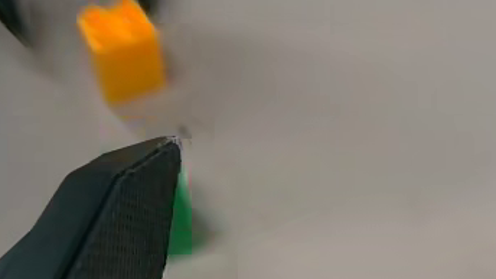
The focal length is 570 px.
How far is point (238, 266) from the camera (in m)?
0.22
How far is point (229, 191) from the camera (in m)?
0.25
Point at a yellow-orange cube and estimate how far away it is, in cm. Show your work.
Position in the image: (120, 35)
Edge pixels: (110, 8), (141, 95)
Apparent size = √((141 − 110)² + (95 − 8)²) = 92 px
Real size ≈ 4.5 cm
Distance = focal length × real size ÷ apparent size = 570 × 4.5 ÷ 92 = 27.9 cm
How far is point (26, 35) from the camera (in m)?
0.31
